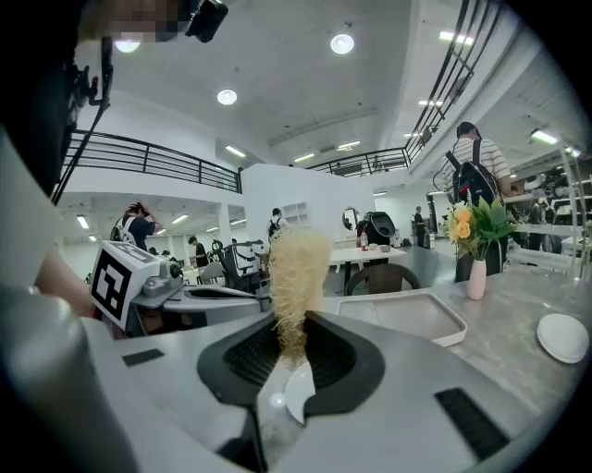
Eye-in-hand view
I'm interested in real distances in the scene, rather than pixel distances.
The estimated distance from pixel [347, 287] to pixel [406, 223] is 4938 mm.
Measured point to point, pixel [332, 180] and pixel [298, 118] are 3155 mm apart.
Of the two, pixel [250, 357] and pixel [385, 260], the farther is pixel [385, 260].
